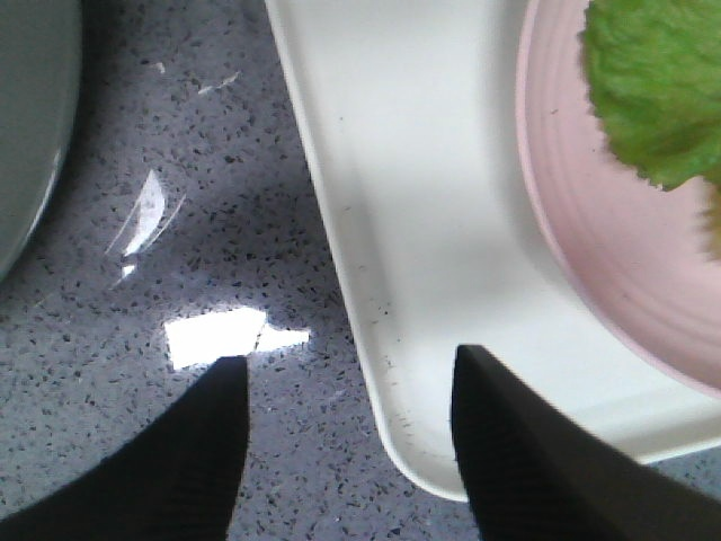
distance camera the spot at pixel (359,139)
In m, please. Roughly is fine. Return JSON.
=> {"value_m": 0.19}
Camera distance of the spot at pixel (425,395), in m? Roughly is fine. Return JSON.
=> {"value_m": 0.19}
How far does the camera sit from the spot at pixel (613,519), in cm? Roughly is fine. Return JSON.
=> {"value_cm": 6}
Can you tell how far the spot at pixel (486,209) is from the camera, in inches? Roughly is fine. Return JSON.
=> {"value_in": 7}
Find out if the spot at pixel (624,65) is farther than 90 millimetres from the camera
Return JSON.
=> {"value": true}
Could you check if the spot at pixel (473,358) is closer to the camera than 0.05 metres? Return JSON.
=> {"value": false}
